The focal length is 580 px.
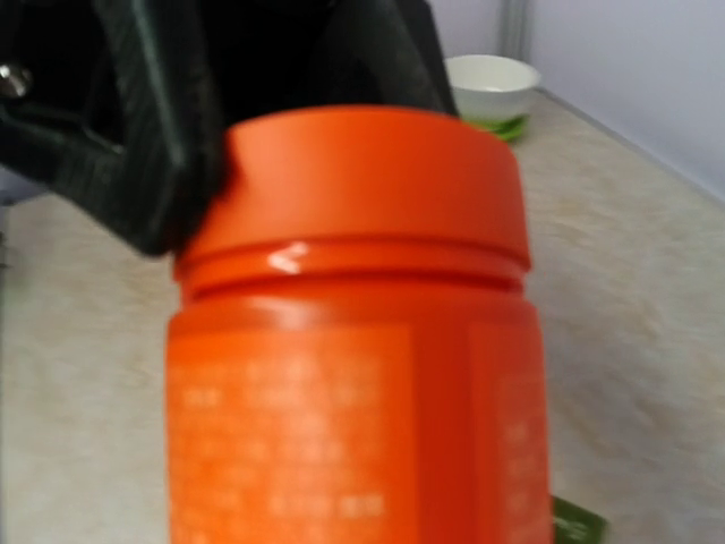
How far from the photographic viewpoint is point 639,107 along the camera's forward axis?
26.17 inches

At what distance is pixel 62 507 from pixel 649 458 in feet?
1.24

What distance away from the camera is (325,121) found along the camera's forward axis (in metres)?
0.06

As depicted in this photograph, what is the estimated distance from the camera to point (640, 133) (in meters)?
0.68

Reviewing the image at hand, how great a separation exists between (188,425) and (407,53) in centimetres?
7.6

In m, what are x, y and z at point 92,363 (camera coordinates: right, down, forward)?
(-0.205, 0.071, 0.423)

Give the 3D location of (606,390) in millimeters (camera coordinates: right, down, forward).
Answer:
(177, 84, 386)

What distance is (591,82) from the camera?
72.9cm

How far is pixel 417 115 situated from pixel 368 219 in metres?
0.01

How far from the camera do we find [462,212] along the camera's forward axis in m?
0.06

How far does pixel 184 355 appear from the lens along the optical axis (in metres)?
0.07

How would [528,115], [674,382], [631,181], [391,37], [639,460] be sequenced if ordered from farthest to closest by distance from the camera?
[528,115] > [631,181] > [674,382] > [639,460] > [391,37]

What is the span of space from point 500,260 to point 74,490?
14.46 inches

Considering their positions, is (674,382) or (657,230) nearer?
(674,382)

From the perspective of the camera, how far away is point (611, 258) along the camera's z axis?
494mm

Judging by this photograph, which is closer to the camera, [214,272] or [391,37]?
[214,272]

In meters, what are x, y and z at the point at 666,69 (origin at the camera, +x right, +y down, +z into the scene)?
(0.363, -0.237, 0.608)

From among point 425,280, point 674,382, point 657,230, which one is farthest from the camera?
point 657,230

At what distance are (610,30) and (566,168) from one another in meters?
0.22

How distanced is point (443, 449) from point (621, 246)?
510 millimetres

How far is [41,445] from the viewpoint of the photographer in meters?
0.36

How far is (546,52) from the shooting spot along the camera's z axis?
79.4 centimetres

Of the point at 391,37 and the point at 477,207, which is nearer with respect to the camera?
the point at 477,207
